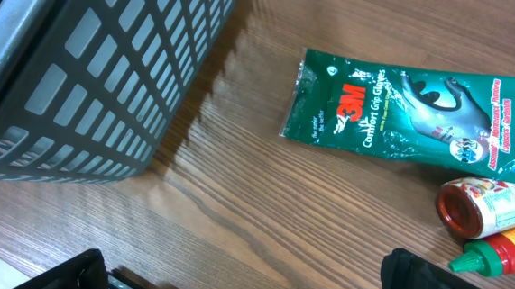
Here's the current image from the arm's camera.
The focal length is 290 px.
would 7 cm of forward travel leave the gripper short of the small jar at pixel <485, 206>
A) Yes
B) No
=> A
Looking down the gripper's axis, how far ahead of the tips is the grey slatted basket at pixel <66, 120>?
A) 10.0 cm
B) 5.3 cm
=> A
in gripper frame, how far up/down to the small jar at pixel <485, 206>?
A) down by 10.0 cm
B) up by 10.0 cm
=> A
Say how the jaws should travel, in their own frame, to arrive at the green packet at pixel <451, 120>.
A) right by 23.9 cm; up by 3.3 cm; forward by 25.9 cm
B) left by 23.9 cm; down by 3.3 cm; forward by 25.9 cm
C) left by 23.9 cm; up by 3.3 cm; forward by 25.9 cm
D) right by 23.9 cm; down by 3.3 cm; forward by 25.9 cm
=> D
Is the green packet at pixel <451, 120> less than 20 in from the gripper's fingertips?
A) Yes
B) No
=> A
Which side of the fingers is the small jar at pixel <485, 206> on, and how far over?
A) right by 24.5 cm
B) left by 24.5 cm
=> A
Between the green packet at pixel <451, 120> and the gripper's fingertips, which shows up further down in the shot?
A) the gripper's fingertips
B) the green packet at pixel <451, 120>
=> A
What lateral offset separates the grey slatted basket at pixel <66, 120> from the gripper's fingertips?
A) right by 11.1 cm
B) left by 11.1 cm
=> B
